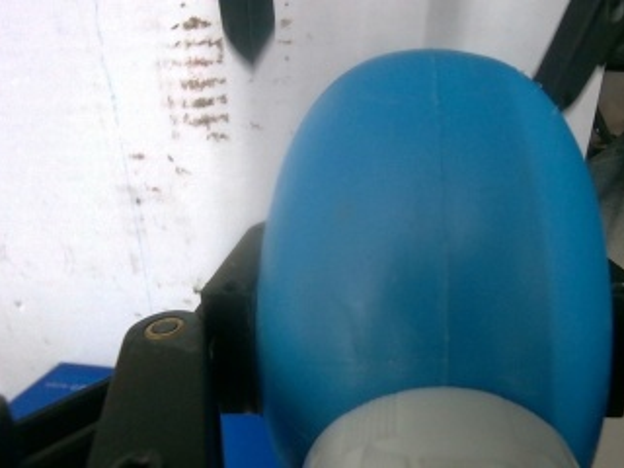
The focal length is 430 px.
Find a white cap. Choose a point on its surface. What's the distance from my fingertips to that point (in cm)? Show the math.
Where the fingertips would meet: pixel (401, 262), depth ≈ 11.4 cm
White cap: pixel (443, 426), depth ≈ 5.1 cm
Ahead = object depth - fingertip depth = 5.1 - 11.4 = -6.3 cm
Right of the fingertips ≈ 0.0 cm
Down from the fingertips ≈ 1.6 cm
Distance = √(ahead² + right² + down²) = √((-6.3)² + 0.0² + 1.6²) = 6.5 cm
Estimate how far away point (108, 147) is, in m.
0.28
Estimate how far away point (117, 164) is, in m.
0.28
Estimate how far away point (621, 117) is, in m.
0.76
